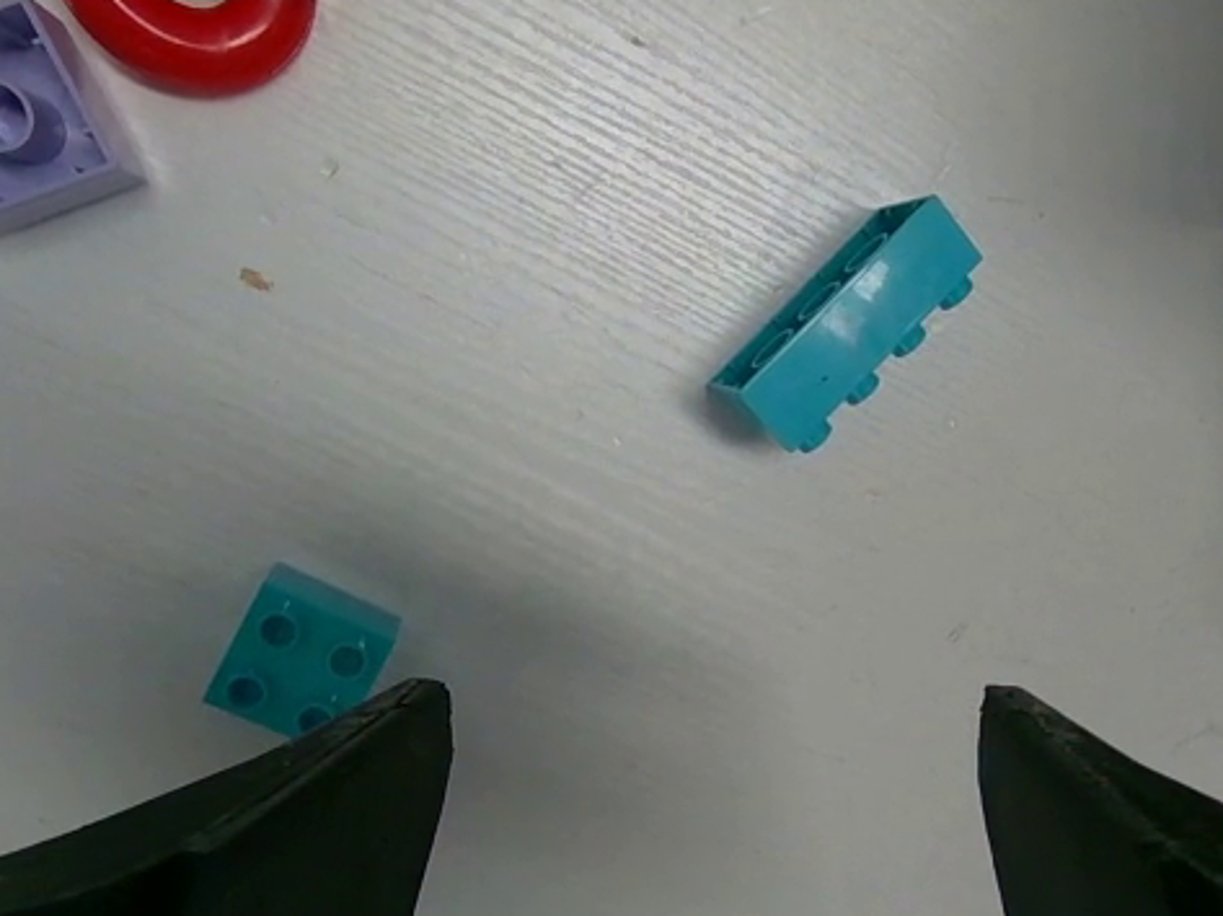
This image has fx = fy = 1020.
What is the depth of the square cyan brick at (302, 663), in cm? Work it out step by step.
Physical size: about 3.5 cm
Endpoints: (270, 729), (339, 590)
Size in the image = sqrt((339 - 270)^2 + (729 - 590)^2) = 155 px
Distance = focal length * physical size / size in the image = 1020 * 3.5 / 155 = 23.0 cm
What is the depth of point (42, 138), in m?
0.191
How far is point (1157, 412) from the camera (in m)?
0.291
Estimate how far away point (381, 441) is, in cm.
24.0
